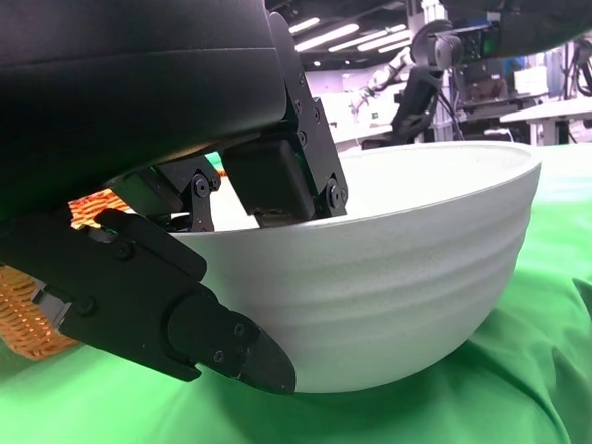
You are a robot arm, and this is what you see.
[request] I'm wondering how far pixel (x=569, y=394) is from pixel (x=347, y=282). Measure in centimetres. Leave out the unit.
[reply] 14
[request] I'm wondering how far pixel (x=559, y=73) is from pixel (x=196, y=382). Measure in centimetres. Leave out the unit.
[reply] 501
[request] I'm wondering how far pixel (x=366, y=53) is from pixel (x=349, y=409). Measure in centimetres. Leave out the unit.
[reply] 577
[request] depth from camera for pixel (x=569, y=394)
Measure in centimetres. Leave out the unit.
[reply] 17
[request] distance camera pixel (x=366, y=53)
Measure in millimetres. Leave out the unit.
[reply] 5355
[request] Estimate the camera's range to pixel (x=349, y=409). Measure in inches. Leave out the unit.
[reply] 7
